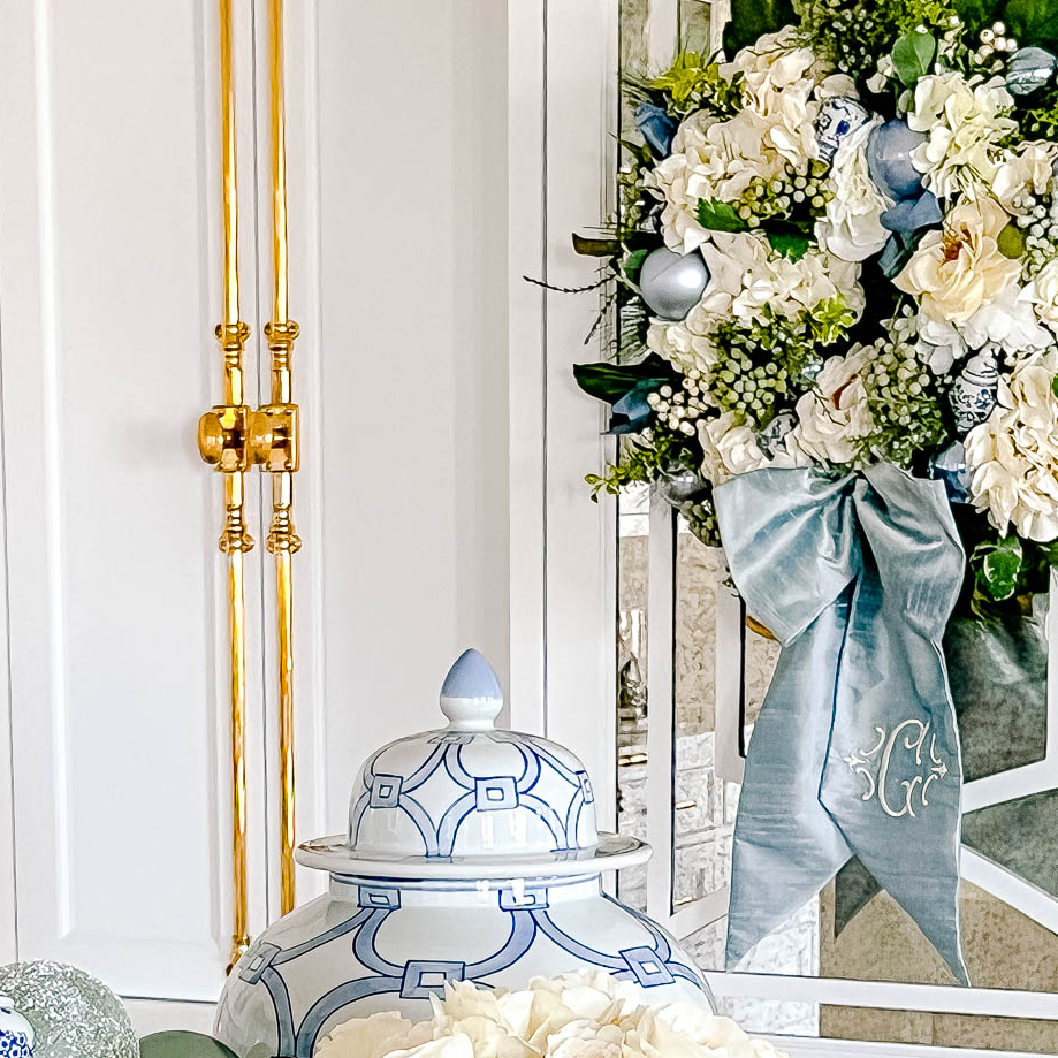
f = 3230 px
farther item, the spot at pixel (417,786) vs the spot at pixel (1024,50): spot at pixel (1024,50)
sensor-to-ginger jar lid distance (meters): 1.68
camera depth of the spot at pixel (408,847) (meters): 1.68
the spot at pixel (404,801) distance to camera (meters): 1.69
